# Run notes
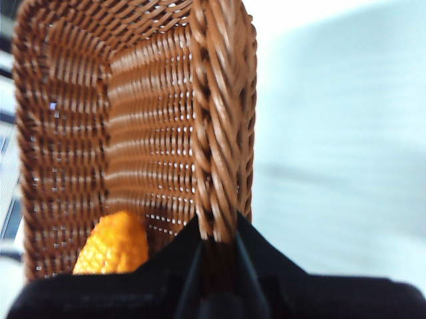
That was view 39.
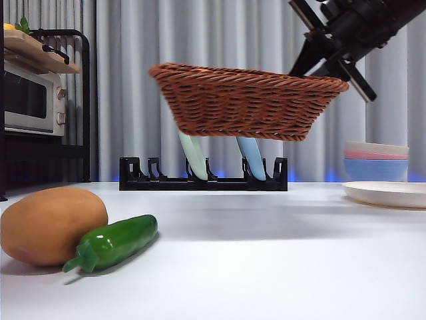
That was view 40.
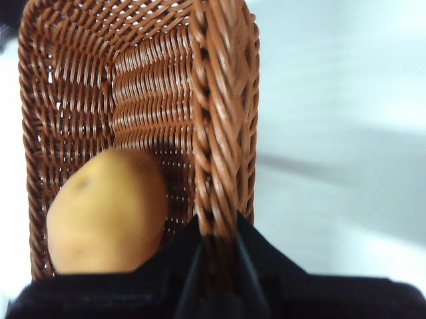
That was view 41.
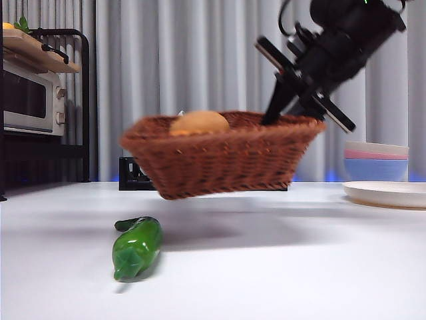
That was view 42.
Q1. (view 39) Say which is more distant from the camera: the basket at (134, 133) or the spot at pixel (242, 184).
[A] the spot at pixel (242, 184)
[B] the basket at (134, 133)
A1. B

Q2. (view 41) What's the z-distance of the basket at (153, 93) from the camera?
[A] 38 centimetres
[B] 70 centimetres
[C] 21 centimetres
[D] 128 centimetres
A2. C

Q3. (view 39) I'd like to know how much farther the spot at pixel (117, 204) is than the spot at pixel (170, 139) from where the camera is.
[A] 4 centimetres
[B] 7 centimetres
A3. A

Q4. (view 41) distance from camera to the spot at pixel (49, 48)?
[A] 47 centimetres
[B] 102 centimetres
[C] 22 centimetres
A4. C

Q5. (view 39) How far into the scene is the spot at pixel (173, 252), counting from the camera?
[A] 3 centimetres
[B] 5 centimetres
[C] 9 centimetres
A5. C

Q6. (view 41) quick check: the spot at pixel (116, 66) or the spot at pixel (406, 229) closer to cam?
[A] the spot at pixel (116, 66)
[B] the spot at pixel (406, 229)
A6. B

